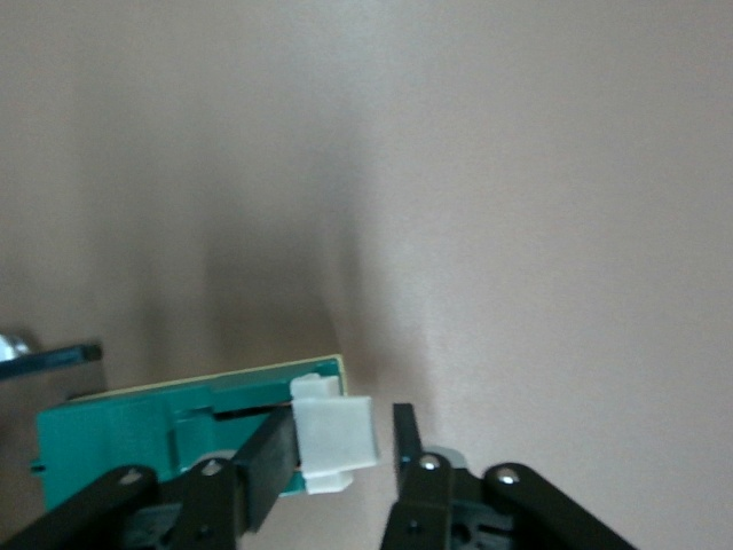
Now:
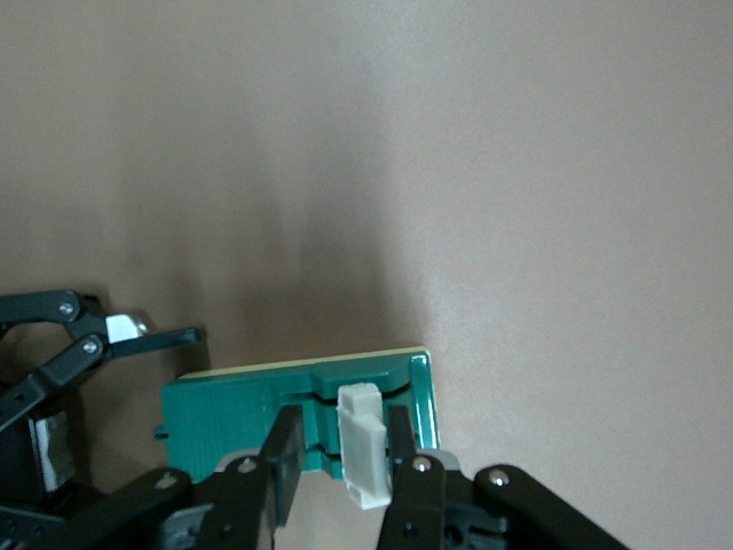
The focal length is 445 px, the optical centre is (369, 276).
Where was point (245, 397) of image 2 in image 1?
[135, 417]
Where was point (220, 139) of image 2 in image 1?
[111, 140]
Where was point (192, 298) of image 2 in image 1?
[85, 313]
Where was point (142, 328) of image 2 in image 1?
[21, 348]
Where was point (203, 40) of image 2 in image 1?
[89, 35]
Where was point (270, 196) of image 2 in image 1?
[169, 199]
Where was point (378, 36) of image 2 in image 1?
[279, 30]
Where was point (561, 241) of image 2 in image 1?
[477, 234]
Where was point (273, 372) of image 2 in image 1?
[167, 388]
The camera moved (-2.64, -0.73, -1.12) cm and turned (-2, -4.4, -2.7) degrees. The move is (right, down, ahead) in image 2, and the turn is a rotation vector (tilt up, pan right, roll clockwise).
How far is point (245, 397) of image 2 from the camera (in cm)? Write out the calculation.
In image 1: (135, 417)
Lens distortion: small
Without the rotation = (135, 417) rotated by (2, 4.4, 2.7) degrees = (173, 385)
Disparity in x = 173 − 245 = -72 px
Pixels from centre = 173 − 369 = -196 px
Depth = (focal length × move right − pixels from centre × move ahead) ÷ disparity = (445 × (-2.64) − (-196) × (-1.12)) ÷ (-72) = (-1174.8 − 219.52) ÷ (-72) = -1394.32 ÷ (-72) = 19.4 cm
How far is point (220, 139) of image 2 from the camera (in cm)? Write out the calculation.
In image 1: (111, 140)
Lens distortion: small
Without the rotation = (111, 140) rotated by (2, 4.4, 2.7) degrees = (159, 118)
Disparity in x = 159 − 220 = -61 px
Pixels from centre = 159 − 369 = -210 px
Depth = (focal length × move right − pixels from centre × move ahead) ÷ disparity = (445 × (-2.64) − (-210) × (-1.12)) ÷ (-61) = (-1174.8 − 235.2) ÷ (-61) = -1410 ÷ (-61) = 23.1 cm
